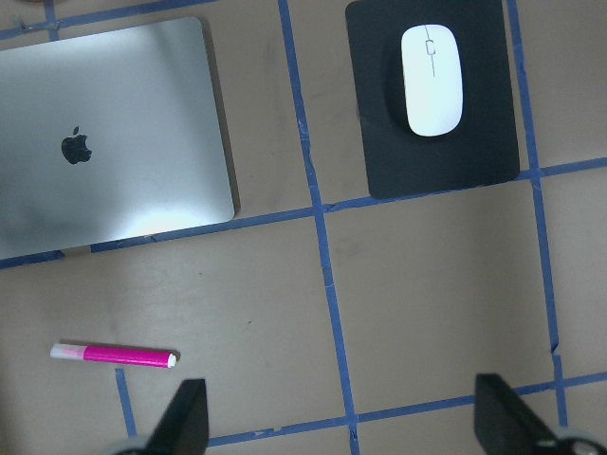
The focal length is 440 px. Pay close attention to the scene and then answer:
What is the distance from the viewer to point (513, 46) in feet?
1.53

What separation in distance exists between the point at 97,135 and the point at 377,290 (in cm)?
34.3

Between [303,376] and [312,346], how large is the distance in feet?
0.12

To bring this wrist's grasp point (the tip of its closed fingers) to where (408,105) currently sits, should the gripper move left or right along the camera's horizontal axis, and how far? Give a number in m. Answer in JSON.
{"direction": "right", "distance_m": 0.093}

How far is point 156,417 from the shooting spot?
0.50 meters

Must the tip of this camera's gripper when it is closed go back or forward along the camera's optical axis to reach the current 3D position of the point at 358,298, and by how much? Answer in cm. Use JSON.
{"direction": "forward", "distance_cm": 32.8}

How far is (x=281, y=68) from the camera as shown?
18.33 inches

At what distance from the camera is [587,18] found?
1.522 ft

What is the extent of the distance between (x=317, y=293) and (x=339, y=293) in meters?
0.02

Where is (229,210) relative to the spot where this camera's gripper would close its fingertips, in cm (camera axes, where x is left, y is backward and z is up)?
(9.2, -30.9, 7.5)

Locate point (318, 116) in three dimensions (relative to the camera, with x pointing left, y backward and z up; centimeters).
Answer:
(-1.4, -47.0, 11.9)

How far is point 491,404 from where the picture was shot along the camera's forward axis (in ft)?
0.43

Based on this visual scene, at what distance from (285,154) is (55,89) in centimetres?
25.0

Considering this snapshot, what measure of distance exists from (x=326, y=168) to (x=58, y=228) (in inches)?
11.62

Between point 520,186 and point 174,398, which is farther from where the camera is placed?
point 520,186

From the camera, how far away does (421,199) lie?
1.572 feet

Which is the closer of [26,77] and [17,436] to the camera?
[26,77]

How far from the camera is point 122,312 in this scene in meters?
0.49

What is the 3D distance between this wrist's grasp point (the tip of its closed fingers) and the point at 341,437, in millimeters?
388

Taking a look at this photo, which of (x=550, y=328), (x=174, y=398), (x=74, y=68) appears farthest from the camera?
(x=550, y=328)

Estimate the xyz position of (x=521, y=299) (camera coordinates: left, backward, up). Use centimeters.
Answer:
(-24.0, -49.0, -8.0)

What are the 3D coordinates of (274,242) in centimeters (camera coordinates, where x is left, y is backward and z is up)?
(3.4, -48.2, -1.6)

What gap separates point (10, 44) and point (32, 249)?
219 millimetres

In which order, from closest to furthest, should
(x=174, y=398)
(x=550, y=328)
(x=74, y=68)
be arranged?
(x=174, y=398), (x=74, y=68), (x=550, y=328)

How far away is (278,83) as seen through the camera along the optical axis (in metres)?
0.47

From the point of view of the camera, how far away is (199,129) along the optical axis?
0.46 m
